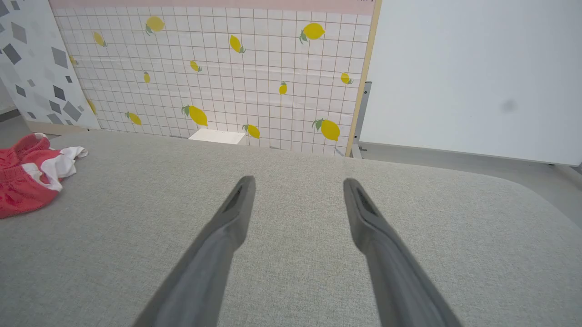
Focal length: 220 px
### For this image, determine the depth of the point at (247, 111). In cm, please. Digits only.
87.0

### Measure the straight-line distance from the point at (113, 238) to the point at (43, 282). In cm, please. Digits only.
6.9

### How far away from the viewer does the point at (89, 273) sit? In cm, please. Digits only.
21.7

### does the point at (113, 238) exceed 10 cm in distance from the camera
yes

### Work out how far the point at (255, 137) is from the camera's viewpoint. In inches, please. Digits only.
36.4

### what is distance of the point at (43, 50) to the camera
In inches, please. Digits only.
33.7

